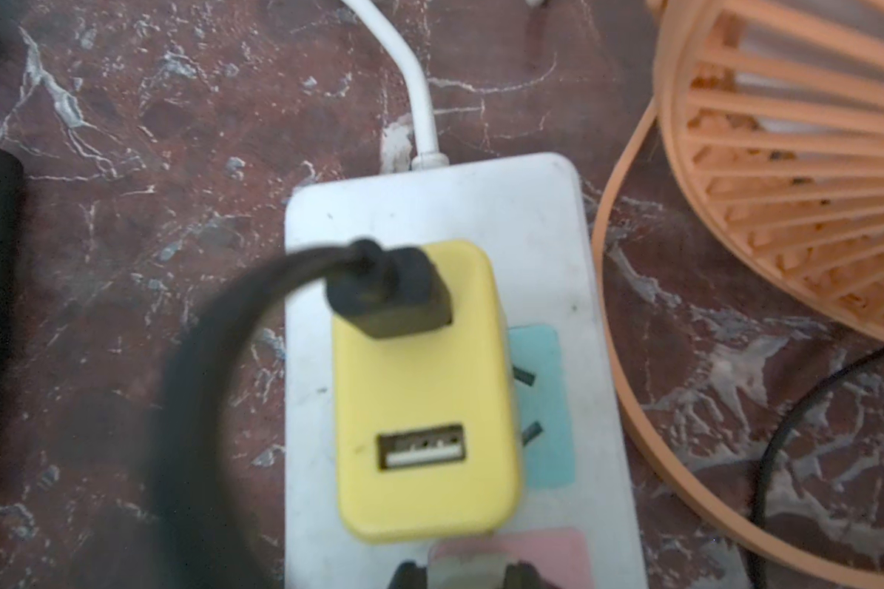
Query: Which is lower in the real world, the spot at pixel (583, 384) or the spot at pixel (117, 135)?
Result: The spot at pixel (117, 135).
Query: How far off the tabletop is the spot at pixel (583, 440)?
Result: 3.0 cm.
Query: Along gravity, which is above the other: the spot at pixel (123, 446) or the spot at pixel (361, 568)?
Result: The spot at pixel (361, 568).
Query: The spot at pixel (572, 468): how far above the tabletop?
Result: 3.0 cm.
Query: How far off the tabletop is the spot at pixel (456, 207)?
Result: 3.1 cm.
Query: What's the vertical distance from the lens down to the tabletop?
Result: 14.7 cm.
